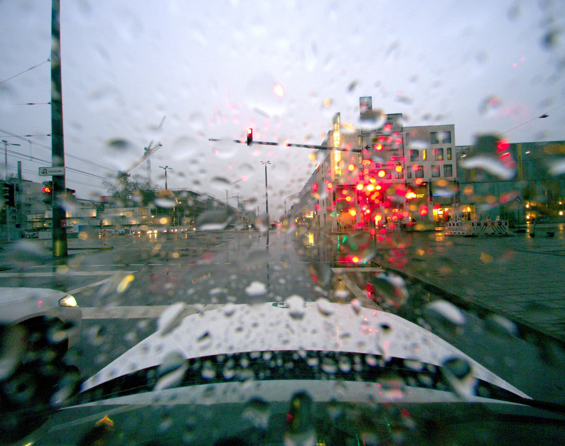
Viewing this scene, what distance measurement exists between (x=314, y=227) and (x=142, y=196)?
66733mm

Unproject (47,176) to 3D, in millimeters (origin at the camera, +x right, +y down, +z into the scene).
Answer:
(-11291, -2105, 9972)

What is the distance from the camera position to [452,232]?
16733 millimetres

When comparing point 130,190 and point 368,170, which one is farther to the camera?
point 130,190

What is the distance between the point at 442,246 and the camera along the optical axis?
10501 millimetres

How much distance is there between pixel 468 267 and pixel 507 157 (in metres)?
62.1

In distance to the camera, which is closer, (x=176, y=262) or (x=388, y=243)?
(x=176, y=262)

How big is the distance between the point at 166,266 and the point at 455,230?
770 inches

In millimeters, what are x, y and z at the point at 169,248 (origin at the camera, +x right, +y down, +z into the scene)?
(-7168, 1614, 12914)

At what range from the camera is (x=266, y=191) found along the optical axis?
4598 centimetres

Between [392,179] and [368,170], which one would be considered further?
[392,179]

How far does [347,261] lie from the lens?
8118 millimetres

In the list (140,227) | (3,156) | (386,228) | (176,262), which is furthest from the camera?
(140,227)

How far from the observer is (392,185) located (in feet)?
154

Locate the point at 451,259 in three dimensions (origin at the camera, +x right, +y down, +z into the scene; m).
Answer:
(5.76, 1.29, 7.38)

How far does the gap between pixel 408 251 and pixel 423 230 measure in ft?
54.6

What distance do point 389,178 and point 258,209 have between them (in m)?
28.2

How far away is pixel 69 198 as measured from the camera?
10.3 meters

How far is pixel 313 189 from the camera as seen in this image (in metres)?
69.2

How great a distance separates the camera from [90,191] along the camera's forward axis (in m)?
10.9

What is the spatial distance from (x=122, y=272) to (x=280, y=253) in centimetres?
615

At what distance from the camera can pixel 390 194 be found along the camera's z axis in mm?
47833

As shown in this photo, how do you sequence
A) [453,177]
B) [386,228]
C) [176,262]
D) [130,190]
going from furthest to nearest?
[130,190] → [453,177] → [386,228] → [176,262]
